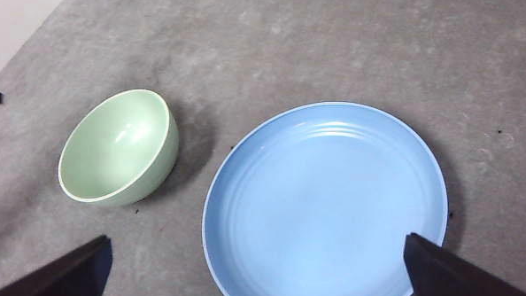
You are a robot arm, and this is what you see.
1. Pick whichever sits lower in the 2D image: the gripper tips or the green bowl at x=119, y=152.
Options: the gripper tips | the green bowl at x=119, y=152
the gripper tips
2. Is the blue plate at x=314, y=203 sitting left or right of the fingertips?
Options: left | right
right
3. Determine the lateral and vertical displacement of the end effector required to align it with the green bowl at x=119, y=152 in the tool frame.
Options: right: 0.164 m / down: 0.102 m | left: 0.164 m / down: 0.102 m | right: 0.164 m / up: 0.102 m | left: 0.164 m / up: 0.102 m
left: 0.164 m / down: 0.102 m
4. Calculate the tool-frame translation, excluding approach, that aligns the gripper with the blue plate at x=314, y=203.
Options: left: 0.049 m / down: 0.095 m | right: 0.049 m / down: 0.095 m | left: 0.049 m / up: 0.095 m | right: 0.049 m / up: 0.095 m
right: 0.049 m / down: 0.095 m
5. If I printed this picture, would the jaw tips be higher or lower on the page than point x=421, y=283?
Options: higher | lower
higher
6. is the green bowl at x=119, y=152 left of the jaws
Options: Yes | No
Yes
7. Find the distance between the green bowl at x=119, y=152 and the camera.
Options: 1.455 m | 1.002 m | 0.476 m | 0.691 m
0.476 m
